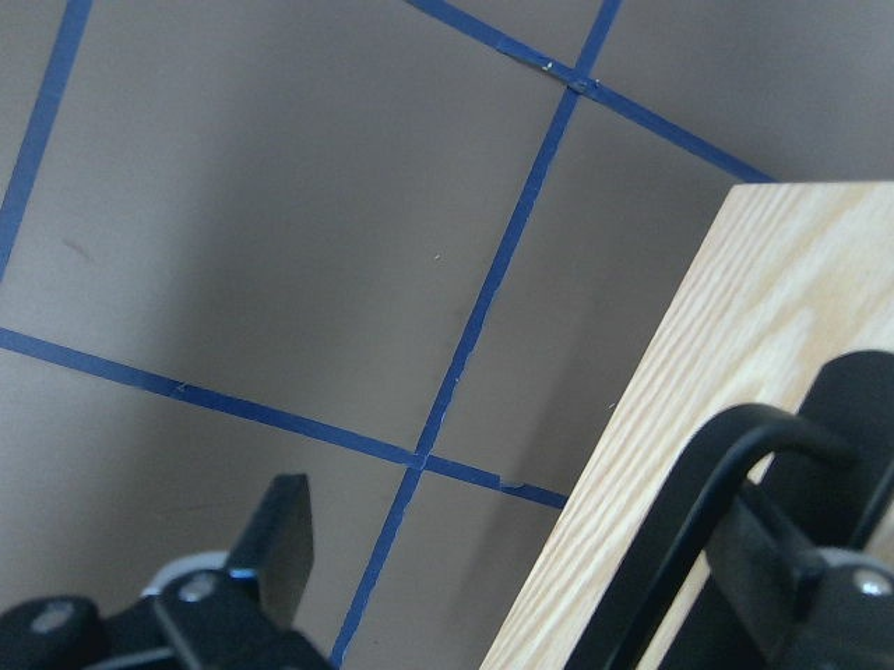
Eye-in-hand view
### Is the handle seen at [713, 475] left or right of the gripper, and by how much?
Measured sideways from the fingers, the position of the handle seen at [713, 475] is 42 mm to the right.

